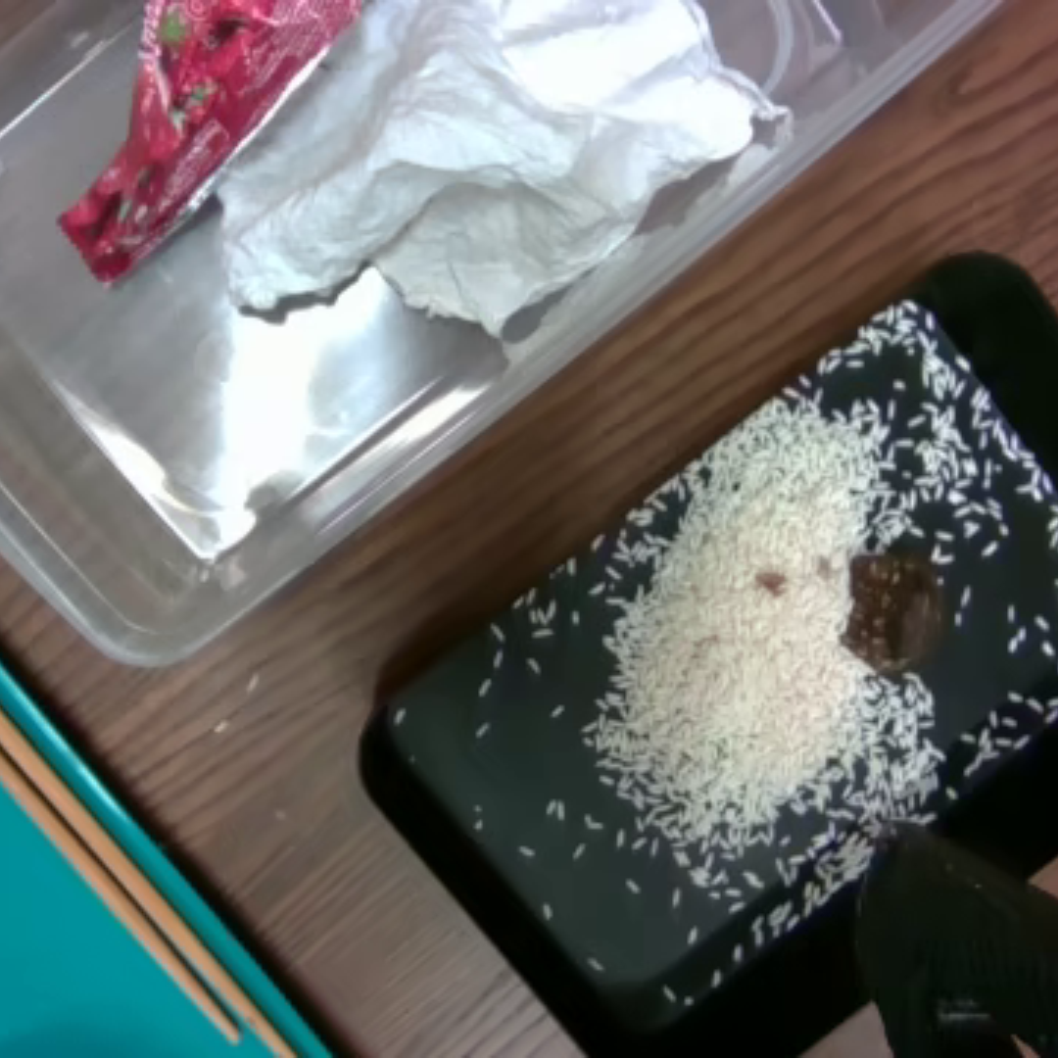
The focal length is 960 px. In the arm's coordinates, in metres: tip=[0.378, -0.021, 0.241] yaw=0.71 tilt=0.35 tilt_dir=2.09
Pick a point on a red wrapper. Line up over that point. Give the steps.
Red wrapper: pixel (227, 48)
Going straight down, the gripper lands at: (354, 562)
Offset right in the image: about -0.039 m
Offset up in the image: about 0.160 m
Image right, in the arm's axes = (cos(yaw), sin(yaw)) = (cos(0.71), sin(0.71)) = (0.758, 0.652)
Image up, in the arm's axes = (-sin(yaw), cos(yaw)) = (-0.652, 0.758)
Move = offset right * image right + offset up * image up = -0.039 * (0.758, 0.652) + 0.160 * (-0.652, 0.758) = (-0.134, 0.096) m
Target = tip + move = (0.378, -0.021) + (-0.134, 0.096) = (0.244, 0.075) m
Length of the move = sqrt((-0.134)^2 + 0.096^2) = 0.165 m
Lined up already (within 0.02 m)? 0.165 >= 0.02, so no
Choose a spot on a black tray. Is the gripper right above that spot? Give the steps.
Black tray: pixel (1050, 789)
Going straight down, the gripper lands at: (354, 562)
Offset right in the image: about 0.255 m
Offset up in the image: about -0.082 m
Image right, in the arm's axes = (cos(yaw), sin(yaw)) = (cos(0.71), sin(0.71)) = (0.758, 0.652)
Image up, in the arm's axes = (-sin(yaw), cos(yaw)) = (-0.652, 0.758)
Move = offset right * image right + offset up * image up = 0.255 * (0.758, 0.652) + (-0.082) * (-0.652, 0.758) = (0.247, 0.104) m
Target = tip + move = (0.378, -0.021) + (0.247, 0.104) = (0.625, 0.083) m
Length of the move = sqrt(0.247^2 + 0.104^2) = 0.268 m
Lined up (within 0.02 m)? 0.268 >= 0.02, so no
